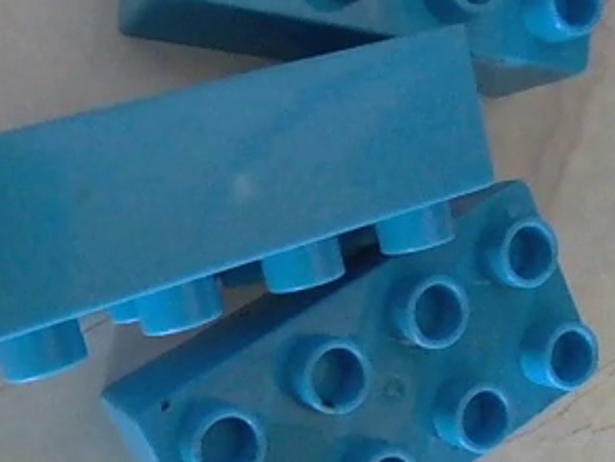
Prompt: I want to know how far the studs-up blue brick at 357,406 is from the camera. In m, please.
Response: 0.105 m

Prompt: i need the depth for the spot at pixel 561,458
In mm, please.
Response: 145 mm

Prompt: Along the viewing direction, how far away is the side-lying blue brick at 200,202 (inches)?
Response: 3.3 in

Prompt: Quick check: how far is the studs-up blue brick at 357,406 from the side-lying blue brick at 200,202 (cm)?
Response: 3.7 cm

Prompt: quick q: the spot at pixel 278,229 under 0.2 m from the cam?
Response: Yep

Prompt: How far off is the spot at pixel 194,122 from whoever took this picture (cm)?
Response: 8.4 cm

